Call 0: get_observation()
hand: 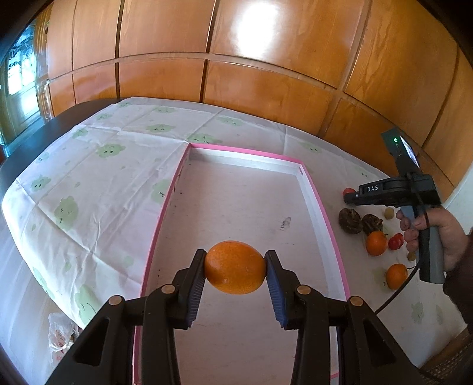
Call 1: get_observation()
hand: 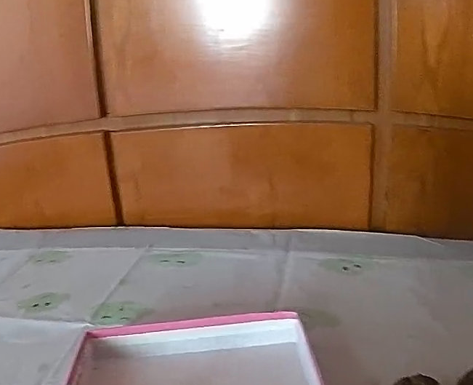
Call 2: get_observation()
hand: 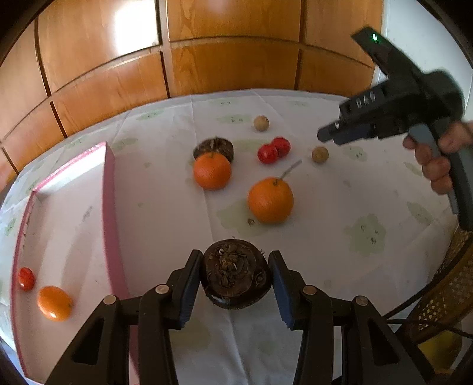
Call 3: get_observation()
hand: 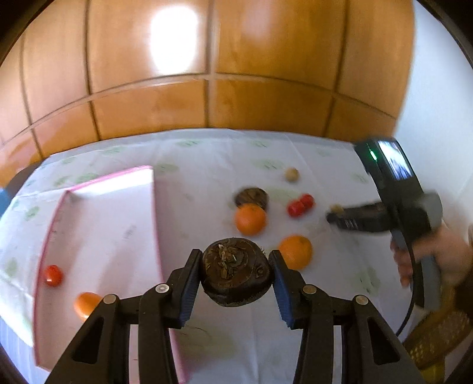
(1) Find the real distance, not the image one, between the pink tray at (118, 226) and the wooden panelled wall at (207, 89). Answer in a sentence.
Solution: It's about 413 mm.
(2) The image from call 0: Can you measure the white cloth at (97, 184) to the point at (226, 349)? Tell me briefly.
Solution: Approximately 271 mm.
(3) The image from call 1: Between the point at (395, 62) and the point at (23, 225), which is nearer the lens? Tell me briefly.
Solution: The point at (395, 62), by the look of it.
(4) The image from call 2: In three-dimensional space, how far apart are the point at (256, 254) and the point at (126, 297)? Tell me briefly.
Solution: roughly 104 mm
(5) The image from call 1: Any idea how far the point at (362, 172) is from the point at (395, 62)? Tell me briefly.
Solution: 155 mm
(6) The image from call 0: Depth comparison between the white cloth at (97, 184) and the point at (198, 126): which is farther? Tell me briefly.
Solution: Looks like the point at (198, 126).
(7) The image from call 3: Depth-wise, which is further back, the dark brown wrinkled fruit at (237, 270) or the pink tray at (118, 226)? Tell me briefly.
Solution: the pink tray
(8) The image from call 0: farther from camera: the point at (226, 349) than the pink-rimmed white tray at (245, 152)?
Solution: No.
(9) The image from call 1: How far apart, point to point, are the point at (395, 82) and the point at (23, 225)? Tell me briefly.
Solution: Approximately 630 mm.
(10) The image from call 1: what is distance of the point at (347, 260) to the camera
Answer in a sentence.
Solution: It's 511 mm away.
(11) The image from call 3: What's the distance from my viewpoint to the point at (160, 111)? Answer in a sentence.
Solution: That's 439 mm.
